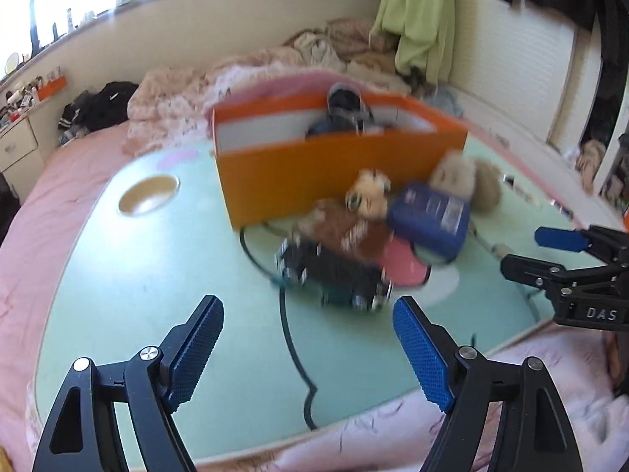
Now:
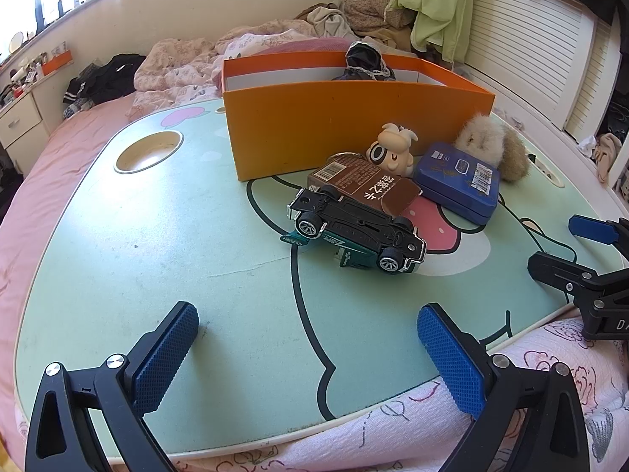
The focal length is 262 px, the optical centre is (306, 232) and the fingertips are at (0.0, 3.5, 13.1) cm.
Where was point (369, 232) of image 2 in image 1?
[343, 276]
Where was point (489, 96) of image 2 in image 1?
[462, 131]
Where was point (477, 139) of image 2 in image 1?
[449, 176]
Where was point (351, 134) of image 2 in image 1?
[331, 180]
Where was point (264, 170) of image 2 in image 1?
[254, 216]
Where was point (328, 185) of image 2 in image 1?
[308, 237]
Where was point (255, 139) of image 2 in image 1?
[245, 193]
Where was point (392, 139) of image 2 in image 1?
[366, 189]
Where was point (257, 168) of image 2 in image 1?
[247, 215]
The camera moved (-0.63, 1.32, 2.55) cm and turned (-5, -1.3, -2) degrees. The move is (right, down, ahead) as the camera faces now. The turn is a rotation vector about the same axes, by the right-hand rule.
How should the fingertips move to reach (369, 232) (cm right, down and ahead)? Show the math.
Match in image 1: (343, 276)
Lens distortion: small
Without the rotation = (343, 276) rotated by (5, 1.3, 2) degrees = (347, 254)
Parallax in x = 347 - 369 = -22 px
Pixels from centre = 347 - 306 = 41 px
Depth = (focal length * move right - pixels from centre * move ahead) / parallax = (262 * (-0.63) - 41 * 2.55) / (-22) = (-165.06 - 104.55) / (-22) = -269.61 / (-22) = 12.3 cm
Right of the camera = (x - centre x) * depth / focal length = (369 - 306) * 12.3 / 262 = 3.0 cm
Down from the camera = (y - centre y) * depth / focal length = (232 - 232) * 12.3 / 262 = 0.0 cm
From the fingertips = (right, down, depth) - fingertips = (3.0, 0.0, 12.3) - (0.0, 3.5, 13.1) = (3.0, -3.5, -0.8) cm
If I closed now, would that point be between the fingertips? no
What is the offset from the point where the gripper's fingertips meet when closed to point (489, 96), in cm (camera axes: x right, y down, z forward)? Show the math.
Match in image 1: (462, 131)
Lens distortion: too large to triangulate
Depth: about 17.3 cm
Right of the camera: about 16.9 cm
Down from the camera: about -12.5 cm
From the fingertips = (right, down, depth) - fingertips = (16.9, -12.5, 17.3) - (0.0, 3.5, 13.1) = (16.9, -16.0, 4.2) cm
If I closed now, would that point be between the fingertips? no
